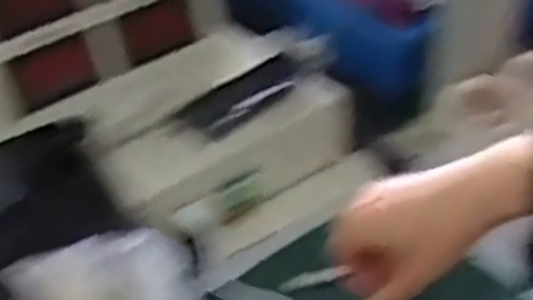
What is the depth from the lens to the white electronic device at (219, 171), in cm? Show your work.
Opposite edges: (126, 210), (334, 81)
Physical size across the view ≈ 17.5 cm
Apparent size = sqrt((334 - 126)^2 + (210 - 81)^2) = 245 px
Focal length ≈ 810 px
Depth = focal length * physical size / apparent size = 810 * 17.5 / 245 = 57.9 cm
